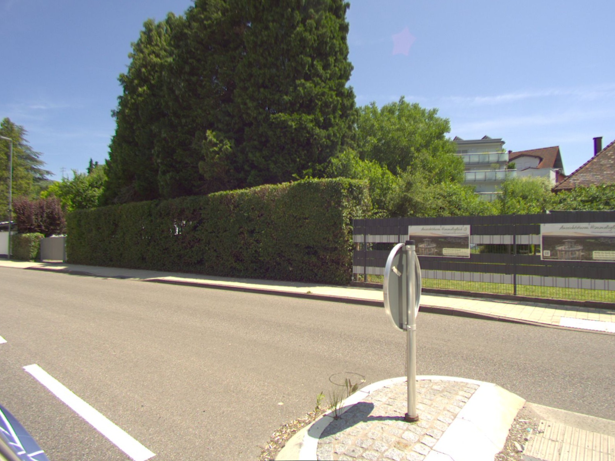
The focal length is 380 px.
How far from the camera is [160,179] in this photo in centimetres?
1588

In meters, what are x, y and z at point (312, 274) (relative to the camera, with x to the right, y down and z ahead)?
(0.13, 1.20, 10.80)

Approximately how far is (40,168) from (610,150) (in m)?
62.7

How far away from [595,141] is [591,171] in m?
7.85

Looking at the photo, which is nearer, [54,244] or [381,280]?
[381,280]

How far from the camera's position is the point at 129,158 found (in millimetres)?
18248

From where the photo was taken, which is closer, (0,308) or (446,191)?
(0,308)

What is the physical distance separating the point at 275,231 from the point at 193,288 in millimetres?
2855

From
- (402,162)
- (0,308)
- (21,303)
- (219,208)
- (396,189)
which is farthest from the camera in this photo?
(402,162)

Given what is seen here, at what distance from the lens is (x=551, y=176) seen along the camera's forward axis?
188 feet

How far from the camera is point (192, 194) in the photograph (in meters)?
16.3

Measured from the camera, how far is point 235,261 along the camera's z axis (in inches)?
507

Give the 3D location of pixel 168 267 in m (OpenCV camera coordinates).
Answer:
(-5.38, 1.39, 14.91)

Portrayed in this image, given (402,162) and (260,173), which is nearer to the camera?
(260,173)

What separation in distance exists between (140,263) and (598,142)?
3496 centimetres

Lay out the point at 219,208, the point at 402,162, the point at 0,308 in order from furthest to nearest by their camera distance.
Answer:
the point at 402,162, the point at 219,208, the point at 0,308

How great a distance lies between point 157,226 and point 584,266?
1376 cm

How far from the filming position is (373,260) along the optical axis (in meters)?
9.59

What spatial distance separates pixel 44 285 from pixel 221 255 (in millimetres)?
5640

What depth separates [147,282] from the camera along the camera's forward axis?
12540 mm

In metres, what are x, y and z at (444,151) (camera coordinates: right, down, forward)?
(15.27, -8.61, 42.79)

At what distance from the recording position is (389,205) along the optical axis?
12442 mm

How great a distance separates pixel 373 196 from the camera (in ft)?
38.8
